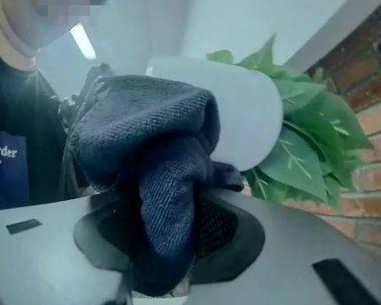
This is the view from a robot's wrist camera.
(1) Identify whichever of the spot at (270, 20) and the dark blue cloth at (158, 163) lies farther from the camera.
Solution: the spot at (270, 20)
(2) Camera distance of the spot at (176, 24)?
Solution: 53.7 in
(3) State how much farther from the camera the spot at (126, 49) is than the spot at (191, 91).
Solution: 66.1 in
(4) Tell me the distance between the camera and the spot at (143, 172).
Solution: 3.2 in
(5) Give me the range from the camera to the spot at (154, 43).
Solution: 67.5 in
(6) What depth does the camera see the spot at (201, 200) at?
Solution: 3.5 in
